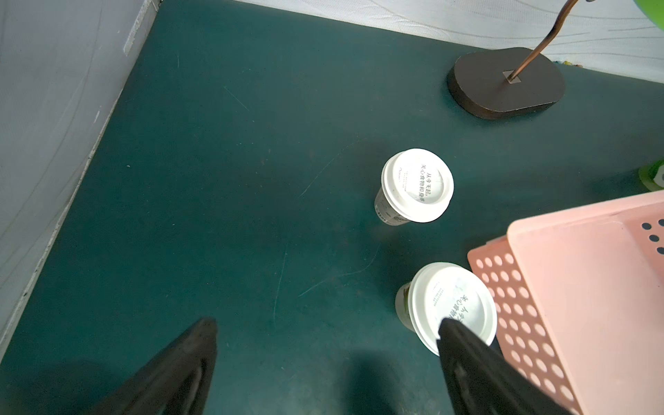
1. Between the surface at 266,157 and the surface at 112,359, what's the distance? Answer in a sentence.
Measured point to point, the surface at 266,157 and the surface at 112,359 are 0.24 m apart.
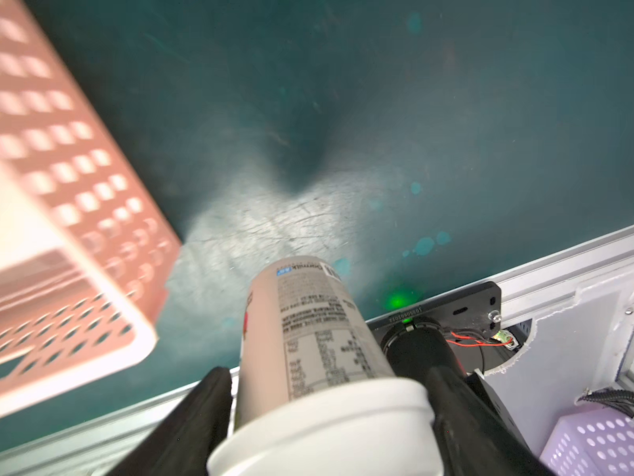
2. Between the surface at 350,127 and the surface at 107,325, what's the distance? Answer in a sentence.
Measured point to point, the surface at 350,127 and the surface at 107,325 are 0.19 m apart.
